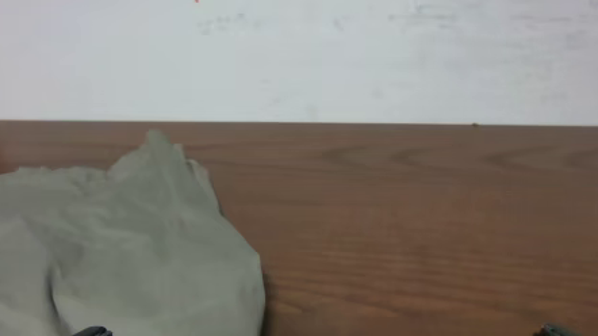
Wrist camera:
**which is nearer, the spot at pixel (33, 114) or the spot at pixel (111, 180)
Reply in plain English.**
Comparing how far the spot at pixel (33, 114) and the spot at pixel (111, 180) are from the camera, the nearer is the spot at pixel (111, 180).

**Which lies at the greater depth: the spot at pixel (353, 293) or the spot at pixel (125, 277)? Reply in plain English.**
In this photo, of the spot at pixel (353, 293) and the spot at pixel (125, 277), the more distant one is the spot at pixel (353, 293).

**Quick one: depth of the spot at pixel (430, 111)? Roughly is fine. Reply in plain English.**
The distance from the camera to the spot at pixel (430, 111) is 598 millimeters.

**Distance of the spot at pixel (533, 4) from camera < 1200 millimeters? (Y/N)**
Y.

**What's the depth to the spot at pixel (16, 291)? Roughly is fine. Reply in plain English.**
The distance from the camera to the spot at pixel (16, 291) comes out to 244 millimeters.

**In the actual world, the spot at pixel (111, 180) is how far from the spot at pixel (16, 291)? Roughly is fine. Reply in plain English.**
The direct distance between the spot at pixel (111, 180) and the spot at pixel (16, 291) works out to 153 millimeters.

